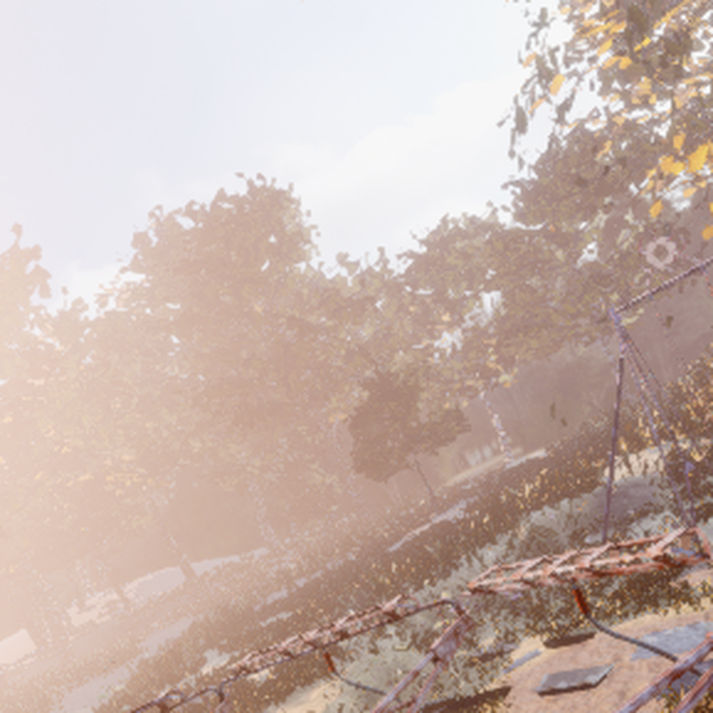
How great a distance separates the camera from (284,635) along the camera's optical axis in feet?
91.4

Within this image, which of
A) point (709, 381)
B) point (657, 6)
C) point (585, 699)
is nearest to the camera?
point (585, 699)

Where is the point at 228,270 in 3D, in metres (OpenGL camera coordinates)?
(-9.26, 5.71, -59.51)

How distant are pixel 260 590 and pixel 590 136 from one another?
117ft

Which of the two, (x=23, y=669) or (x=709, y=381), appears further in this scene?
(x=23, y=669)

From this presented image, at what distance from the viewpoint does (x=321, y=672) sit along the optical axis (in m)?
19.5

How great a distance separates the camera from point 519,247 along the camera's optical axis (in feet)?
190

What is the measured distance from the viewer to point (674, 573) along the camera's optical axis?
17119mm

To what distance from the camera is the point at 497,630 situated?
61.8 feet

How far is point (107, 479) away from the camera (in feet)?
250

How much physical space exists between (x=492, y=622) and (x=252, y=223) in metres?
44.7

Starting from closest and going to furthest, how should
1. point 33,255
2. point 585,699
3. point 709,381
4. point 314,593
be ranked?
point 585,699 < point 314,593 < point 709,381 < point 33,255

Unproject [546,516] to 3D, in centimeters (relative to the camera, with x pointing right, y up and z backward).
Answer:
(670, -575, -2711)

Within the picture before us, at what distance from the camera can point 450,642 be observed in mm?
5279

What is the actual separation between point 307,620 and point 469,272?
143 ft

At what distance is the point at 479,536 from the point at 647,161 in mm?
29559

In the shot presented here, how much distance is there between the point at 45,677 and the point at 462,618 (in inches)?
2299

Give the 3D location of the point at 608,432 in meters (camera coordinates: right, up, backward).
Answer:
(13.52, -4.33, -42.09)

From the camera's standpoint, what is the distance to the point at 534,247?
188 ft

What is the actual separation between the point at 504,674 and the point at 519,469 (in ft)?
96.1

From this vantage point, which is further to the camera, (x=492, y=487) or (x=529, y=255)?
(x=529, y=255)

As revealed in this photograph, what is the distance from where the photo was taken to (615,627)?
1581 centimetres

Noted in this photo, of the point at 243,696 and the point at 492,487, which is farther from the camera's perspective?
the point at 492,487
